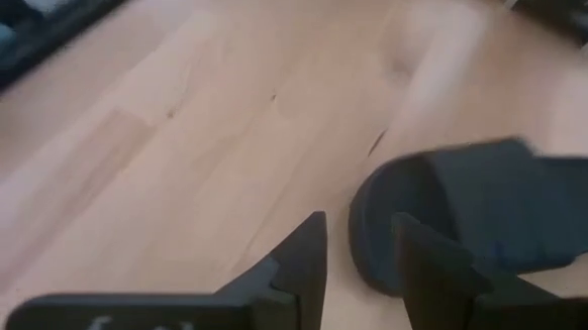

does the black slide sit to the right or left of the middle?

right

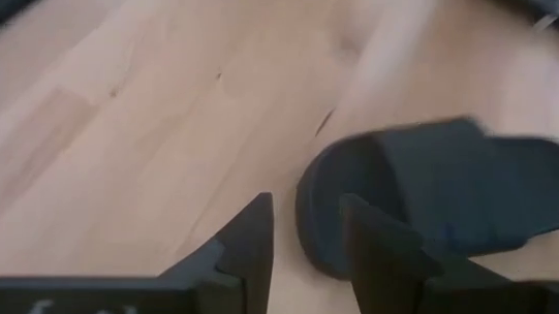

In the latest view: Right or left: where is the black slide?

right

